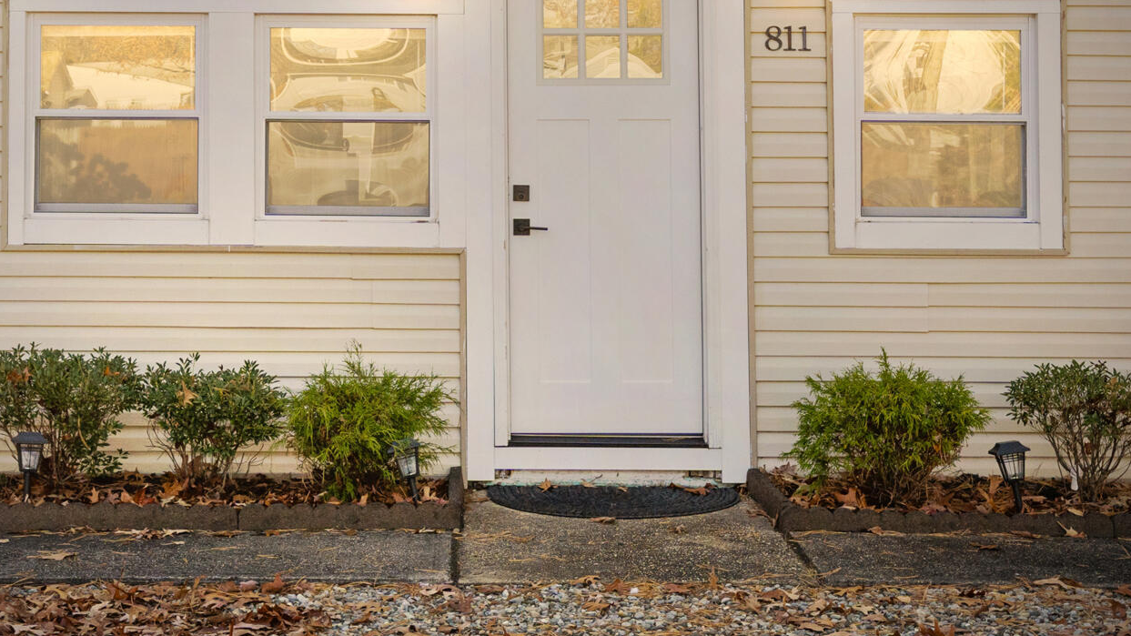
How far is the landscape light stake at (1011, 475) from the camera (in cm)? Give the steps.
Endpoints: (997, 443), (1022, 511)
Real size ~ 29.2 cm
Apparent size = sqrt((1022 - 997)**2 + (511 - 443)**2) = 72 px
Focal length ~ 1350 px
Depth = focal length * real size / apparent size = 1350 * 29.2 / 72 = 547.5 cm
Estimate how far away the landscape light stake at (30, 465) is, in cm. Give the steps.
Endpoints: (42, 434), (21, 499)
Real size ~ 28.3 cm
Apparent size = sqrt((42 - 21)**2 + (499 - 434)**2) = 68 px
Depth = focal length * real size / apparent size = 1350 * 28.3 / 68 = 561.8 cm
